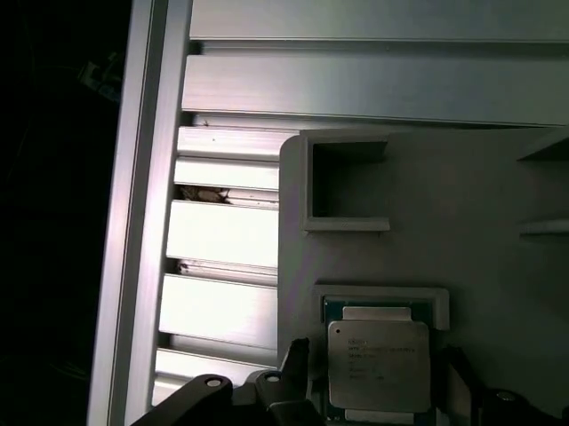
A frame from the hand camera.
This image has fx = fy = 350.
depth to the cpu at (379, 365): 14.0 cm
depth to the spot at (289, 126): 18.1 cm
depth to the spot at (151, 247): 18.8 cm
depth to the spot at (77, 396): 106.8 cm
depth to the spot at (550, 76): 15.9 cm
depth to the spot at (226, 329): 18.0 cm
